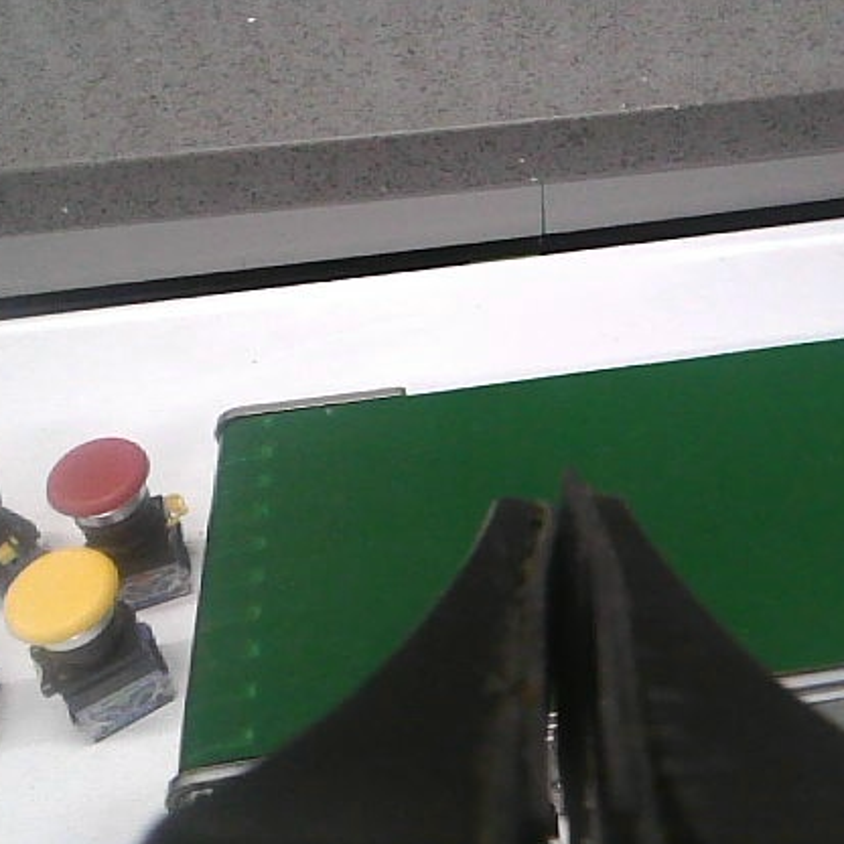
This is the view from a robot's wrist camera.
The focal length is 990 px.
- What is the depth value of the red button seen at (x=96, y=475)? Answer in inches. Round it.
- 15 inches.
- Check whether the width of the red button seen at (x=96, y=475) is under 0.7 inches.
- No.
